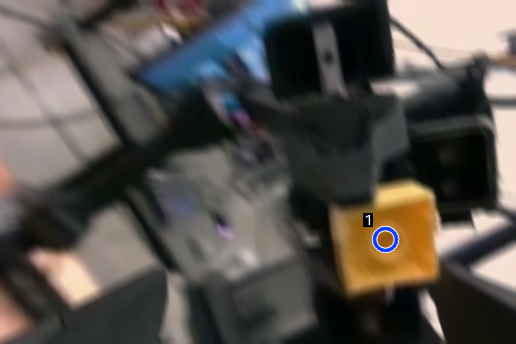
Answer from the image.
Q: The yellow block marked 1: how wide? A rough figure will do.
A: roughly 0.03 meters
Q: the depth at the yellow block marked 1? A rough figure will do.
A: roughly 0.12 meters
